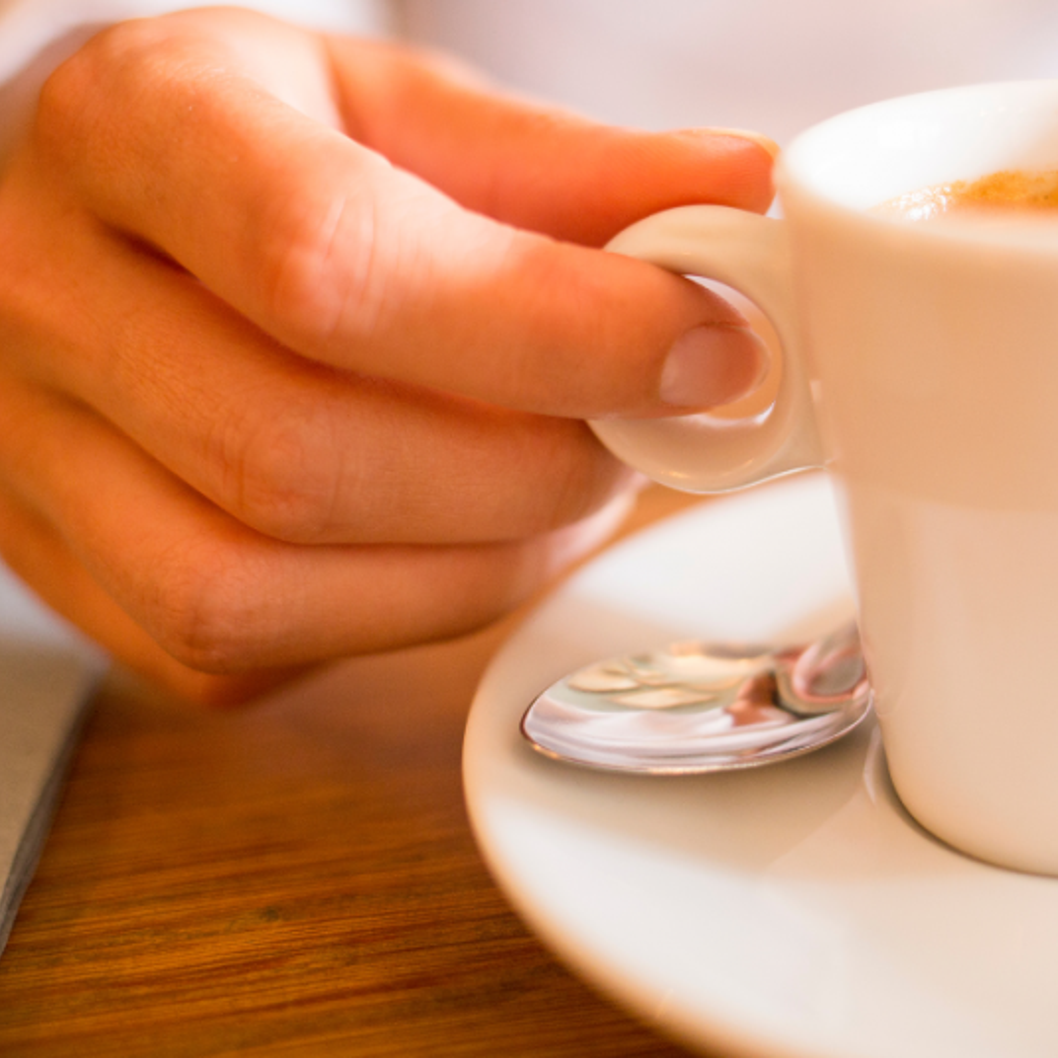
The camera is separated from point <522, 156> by 20.5 centimeters.
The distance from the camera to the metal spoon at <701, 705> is 18.6 centimeters.
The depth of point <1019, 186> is 18.1 centimeters.
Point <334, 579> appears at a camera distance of 19.1 centimeters.
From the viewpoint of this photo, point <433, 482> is 18.7 centimeters away.
